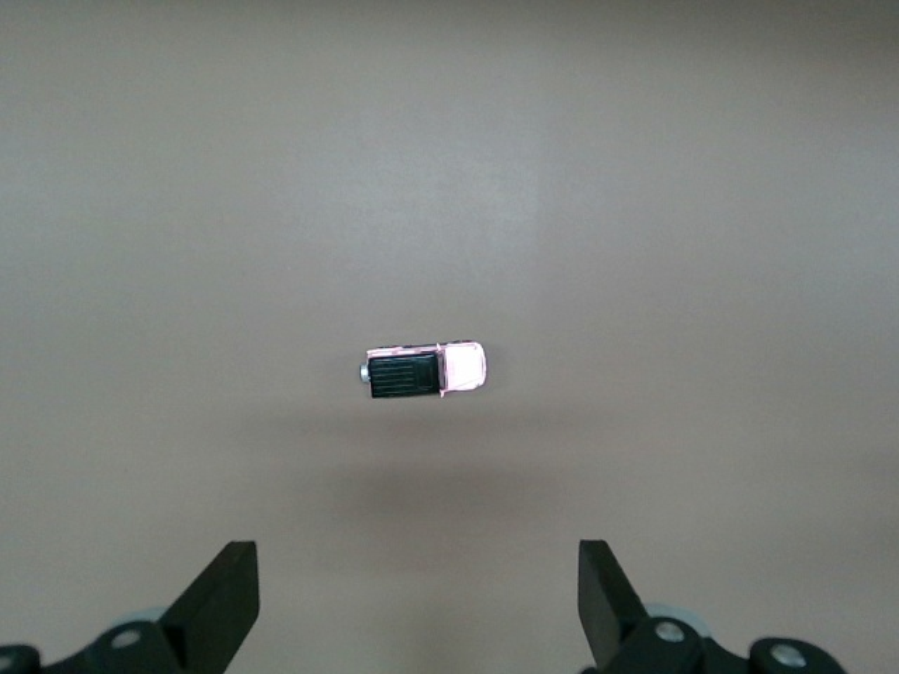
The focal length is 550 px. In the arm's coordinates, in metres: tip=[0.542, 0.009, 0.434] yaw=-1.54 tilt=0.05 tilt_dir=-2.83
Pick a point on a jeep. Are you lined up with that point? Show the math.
Jeep: pixel (426, 371)
Spot straight below the gripper: (439, 351)
Offset right in the picture ≈ -0.014 m
Offset up in the picture ≈ -0.020 m
Picture right, in the arm's axes = (cos(yaw), sin(yaw)) = (cos(-1.54), sin(-1.54)) = (0.031, -1.000)
Picture up, in the arm's axes = (-sin(yaw), cos(yaw)) = (1.000, 0.031)
Move = offset right × picture right + offset up × picture up = -0.014 × (0.031, -1.000) + (-0.020) × (1.000, 0.031) = (-0.020, 0.013) m
Target = tip + move = (0.542, 0.009) + (-0.020, 0.013) = (0.522, 0.022) m
Distance to move = √((-0.020)² + 0.013²) = 0.024 m
Lined up (within 0.02 m)? 0.024 ≥ 0.02, so no
